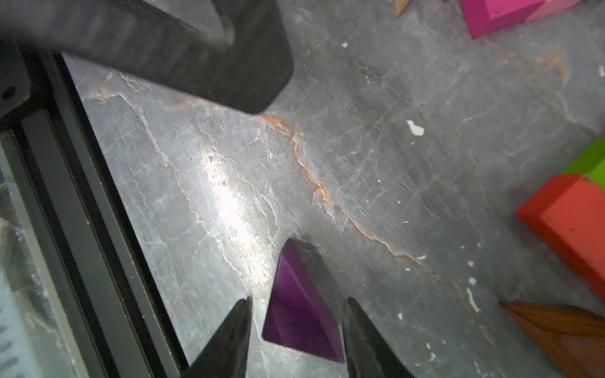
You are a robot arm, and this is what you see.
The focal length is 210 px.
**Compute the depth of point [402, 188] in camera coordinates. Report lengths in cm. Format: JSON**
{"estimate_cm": 12.6}

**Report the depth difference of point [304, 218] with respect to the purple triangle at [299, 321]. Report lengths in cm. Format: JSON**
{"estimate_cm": 3.1}

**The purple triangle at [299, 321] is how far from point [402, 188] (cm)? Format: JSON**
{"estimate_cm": 8.9}

